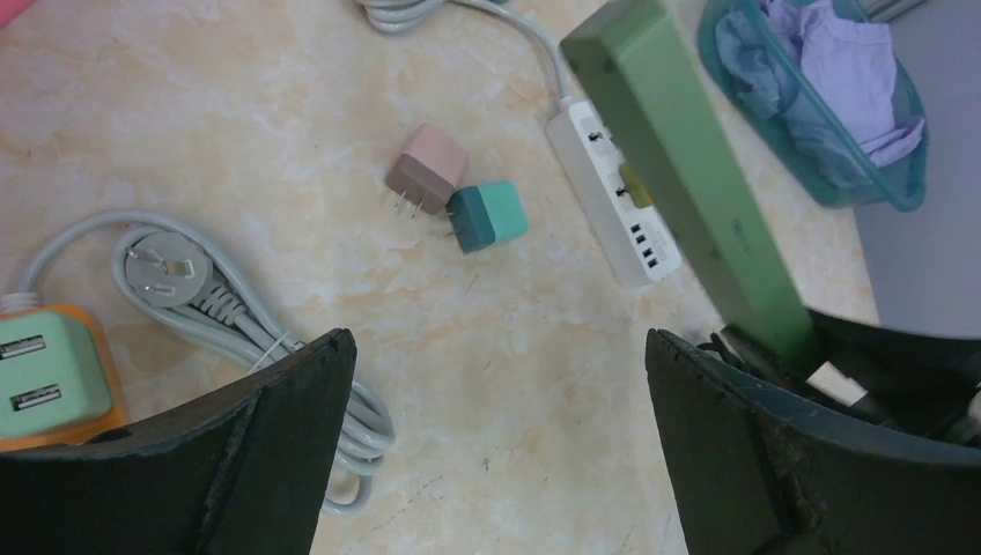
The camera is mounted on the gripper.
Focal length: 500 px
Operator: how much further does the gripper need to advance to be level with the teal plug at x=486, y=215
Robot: 16.8 cm in the pointing direction.
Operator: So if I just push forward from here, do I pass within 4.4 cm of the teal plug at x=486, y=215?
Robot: No
